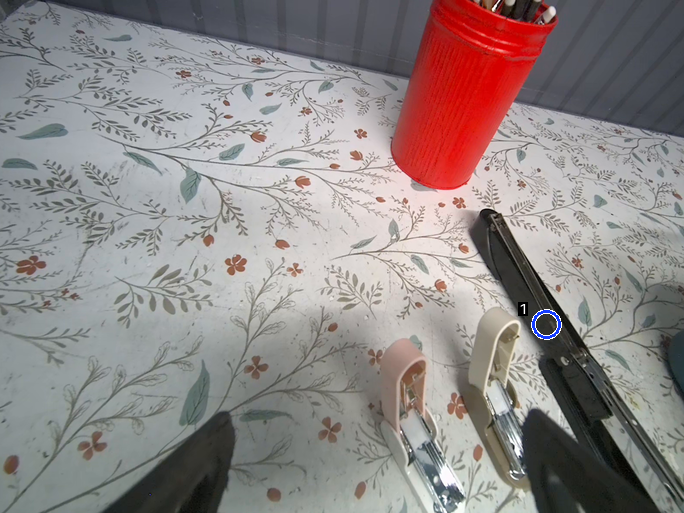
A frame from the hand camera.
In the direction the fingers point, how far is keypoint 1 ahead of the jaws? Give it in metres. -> 0.131 metres
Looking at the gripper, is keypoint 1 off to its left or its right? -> right
